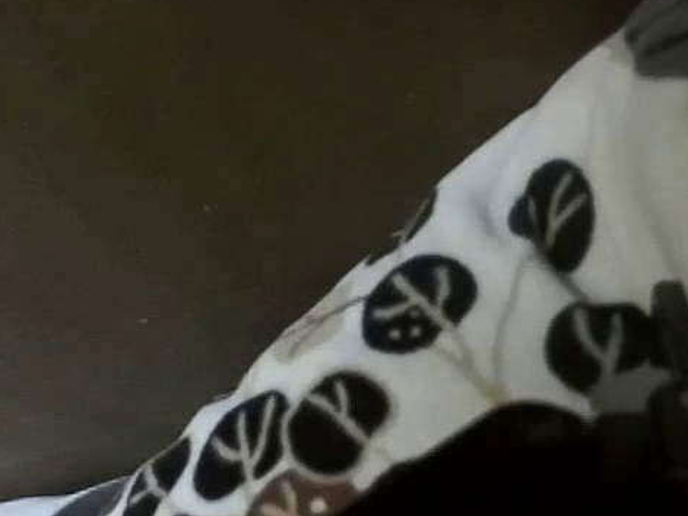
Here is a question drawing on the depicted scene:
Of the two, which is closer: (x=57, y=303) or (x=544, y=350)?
(x=544, y=350)

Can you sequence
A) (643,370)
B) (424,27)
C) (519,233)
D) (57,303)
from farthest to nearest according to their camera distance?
(57,303)
(424,27)
(519,233)
(643,370)

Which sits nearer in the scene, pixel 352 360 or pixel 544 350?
pixel 544 350

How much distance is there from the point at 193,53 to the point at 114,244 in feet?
0.17

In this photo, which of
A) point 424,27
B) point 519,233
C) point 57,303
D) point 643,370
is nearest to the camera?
point 643,370

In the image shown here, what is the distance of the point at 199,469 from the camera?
0.676 ft

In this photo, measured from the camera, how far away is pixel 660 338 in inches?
5.80

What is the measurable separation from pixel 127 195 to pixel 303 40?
51 millimetres

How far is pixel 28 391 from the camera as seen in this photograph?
0.27 meters

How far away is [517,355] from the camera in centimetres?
16.2

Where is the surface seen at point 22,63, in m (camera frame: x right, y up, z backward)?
(-0.057, 0.036, -0.207)

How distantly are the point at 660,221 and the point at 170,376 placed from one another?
14.5cm

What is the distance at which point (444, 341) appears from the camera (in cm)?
17.2

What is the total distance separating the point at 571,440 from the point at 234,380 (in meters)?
0.15

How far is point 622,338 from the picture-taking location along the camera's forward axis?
5.99 inches

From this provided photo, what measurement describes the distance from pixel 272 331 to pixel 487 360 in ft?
0.31

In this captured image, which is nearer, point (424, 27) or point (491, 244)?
point (491, 244)

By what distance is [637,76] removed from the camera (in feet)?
0.51

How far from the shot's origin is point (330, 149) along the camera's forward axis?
0.715 feet

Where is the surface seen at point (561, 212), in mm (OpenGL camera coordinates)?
(33, 7, -162)

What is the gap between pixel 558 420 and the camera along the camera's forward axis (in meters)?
0.12

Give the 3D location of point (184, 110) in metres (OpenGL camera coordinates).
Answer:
(-0.030, 0.028, -0.213)

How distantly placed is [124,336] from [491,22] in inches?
4.42
